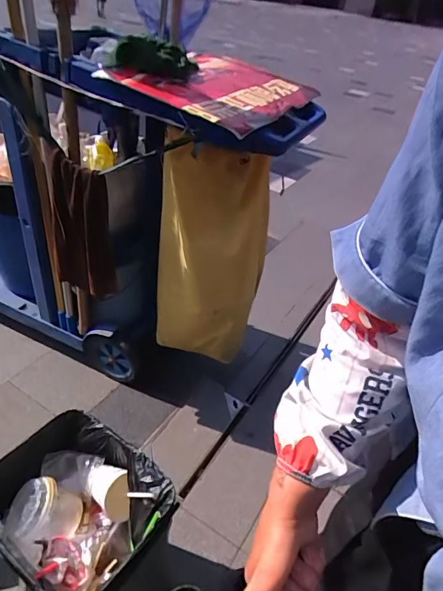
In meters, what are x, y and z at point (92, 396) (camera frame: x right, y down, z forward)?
(-0.447, 0.350, 1.417)

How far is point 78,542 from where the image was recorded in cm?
73.6

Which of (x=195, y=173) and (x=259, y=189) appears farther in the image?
(x=259, y=189)

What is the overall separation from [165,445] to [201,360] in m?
0.340

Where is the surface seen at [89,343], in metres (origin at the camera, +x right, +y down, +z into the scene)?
(-0.457, 0.166, 1.404)

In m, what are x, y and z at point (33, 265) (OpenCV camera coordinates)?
(-0.614, -0.097, 1.331)

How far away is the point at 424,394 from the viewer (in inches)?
11.36

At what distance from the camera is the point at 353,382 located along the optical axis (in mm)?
390

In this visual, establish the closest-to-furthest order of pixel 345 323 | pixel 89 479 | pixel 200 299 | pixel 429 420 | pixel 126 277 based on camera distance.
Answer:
pixel 429 420 → pixel 345 323 → pixel 89 479 → pixel 200 299 → pixel 126 277

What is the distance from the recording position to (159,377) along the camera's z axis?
4.680 feet

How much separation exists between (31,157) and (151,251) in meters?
0.435

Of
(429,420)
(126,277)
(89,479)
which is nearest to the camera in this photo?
(429,420)

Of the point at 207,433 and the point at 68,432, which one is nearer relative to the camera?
the point at 68,432

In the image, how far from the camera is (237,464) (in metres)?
1.226

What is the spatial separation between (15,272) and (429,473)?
1.619 meters

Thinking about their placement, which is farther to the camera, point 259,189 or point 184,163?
point 259,189

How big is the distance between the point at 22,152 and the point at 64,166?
0.209 meters

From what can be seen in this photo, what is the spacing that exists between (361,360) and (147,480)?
520 millimetres

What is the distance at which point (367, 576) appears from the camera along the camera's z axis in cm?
53.9

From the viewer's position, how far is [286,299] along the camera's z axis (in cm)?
181.1

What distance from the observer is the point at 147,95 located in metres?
0.863

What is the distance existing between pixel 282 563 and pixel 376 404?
0.559 ft

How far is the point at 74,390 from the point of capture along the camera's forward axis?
1.427 meters
